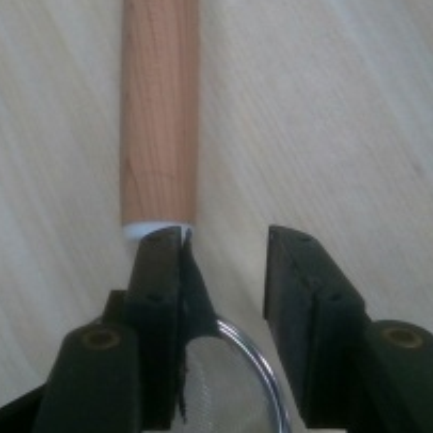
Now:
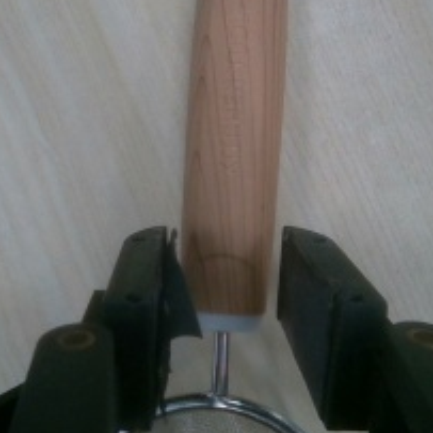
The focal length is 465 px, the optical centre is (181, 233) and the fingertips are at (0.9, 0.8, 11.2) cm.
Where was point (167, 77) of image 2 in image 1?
[107, 50]
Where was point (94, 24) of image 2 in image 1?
[44, 12]
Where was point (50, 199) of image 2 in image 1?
[12, 161]
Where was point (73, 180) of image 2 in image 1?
[31, 142]
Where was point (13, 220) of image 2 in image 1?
out of view
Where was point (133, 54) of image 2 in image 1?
[77, 34]
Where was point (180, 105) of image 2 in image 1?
[118, 71]
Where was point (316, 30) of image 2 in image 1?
[226, 2]
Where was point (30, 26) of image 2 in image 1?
out of view
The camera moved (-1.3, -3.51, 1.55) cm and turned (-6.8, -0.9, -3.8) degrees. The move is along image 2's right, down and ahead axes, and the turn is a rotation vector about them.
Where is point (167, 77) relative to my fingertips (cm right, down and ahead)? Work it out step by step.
Match in image 1: (107, 50)
Lens distortion: small
With the camera's turn undone = (107, 50) rotated by (6.8, 0.9, 3.8) degrees = (125, -21)
Disparity in y = -21 - 77 = -98 px
Pixels from centre = -21 - 233 = -254 px
Depth = (focal length · move down - pixels from centre · move ahead) / disparity = (465 · (-3.51) - (-254) · 1.55) / (-98) = (-1632.15 - (-393.7)) / (-98) = -1238.45 / (-98) = 12.6 cm
Right of the camera = (x - centre x) · depth / focal length = (167 - 181) · 12.6 / 465 = -0.4 cm
Down from the camera = (y - centre y) · depth / focal length = (77 - 233) · 12.6 / 465 = -4.2 cm
Offset = (right, down, depth) - fingertips = (-0.4, -4.2, 12.6) - (0.9, 0.8, 11.2) = (-1.3, -5.0, 1.4) cm
Is that point where the fingertips would close? no
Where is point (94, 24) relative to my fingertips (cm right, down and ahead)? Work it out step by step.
Match in image 1: (44, 12)
Lens distortion: small
With the camera's turn undone = (44, 12) rotated by (6.8, 0.9, 3.8) degrees = (61, -68)
Disparity in y = -68 - 24 = -92 px
Pixels from centre = -68 - 233 = -301 px
Depth = (focal length · move down - pixels from centre · move ahead) / disparity = (465 · (-3.51) - (-301) · 1.55) / (-92) = (-1632.15 - (-466.55)) / (-92) = -1165.6 / (-92) = 12.7 cm
Right of the camera = (x - centre x) · depth / focal length = (94 - 181) · 12.7 / 465 = -2.4 cm
Down from the camera = (y - centre y) · depth / focal length = (24 - 233) · 12.7 / 465 = -5.7 cm
Offset = (right, down, depth) - fingertips = (-2.4, -5.7, 12.7) - (0.9, 0.8, 11.2) = (-3.3, -6.5, 1.5) cm
Is that point where the fingertips would close? no
